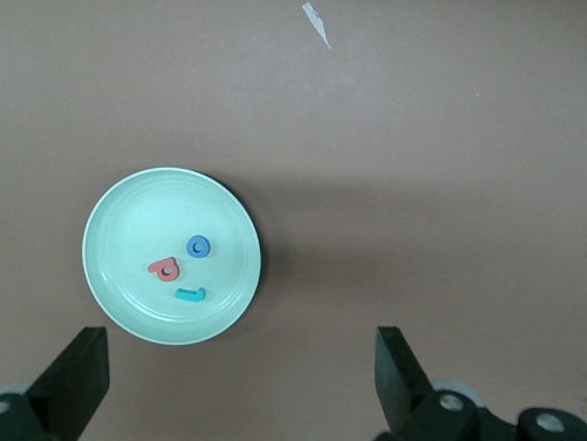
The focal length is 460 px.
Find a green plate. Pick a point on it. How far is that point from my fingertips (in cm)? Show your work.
Where the fingertips would meet: pixel (243, 336), depth ≈ 16.4 cm
Green plate: pixel (144, 221), depth ≈ 51.3 cm
Ahead = object depth − fingertip depth = 51.3 − 16.4 = 34.9 cm
Right of the fingertips ≈ -13.4 cm
Down from the fingertips ≈ 0.2 cm
Total distance = √(ahead² + right² + down²) = √(34.9² + (-13.4)² + 0.2²) = 37.4 cm
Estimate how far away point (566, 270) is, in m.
0.483
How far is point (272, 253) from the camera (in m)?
0.509
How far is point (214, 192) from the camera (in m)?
0.498
